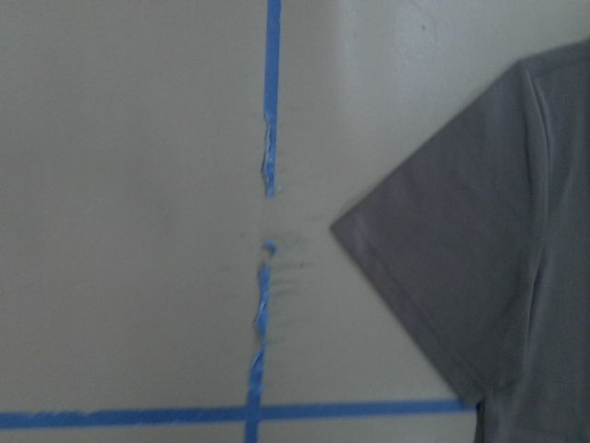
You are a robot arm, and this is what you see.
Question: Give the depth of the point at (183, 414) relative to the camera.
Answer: 0.28 metres

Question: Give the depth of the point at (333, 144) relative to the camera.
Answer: 0.32 metres

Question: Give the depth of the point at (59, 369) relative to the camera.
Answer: 0.27 metres

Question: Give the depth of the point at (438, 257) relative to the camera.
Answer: 0.33 metres

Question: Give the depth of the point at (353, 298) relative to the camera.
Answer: 0.31 metres

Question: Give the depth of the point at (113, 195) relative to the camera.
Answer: 0.28 metres

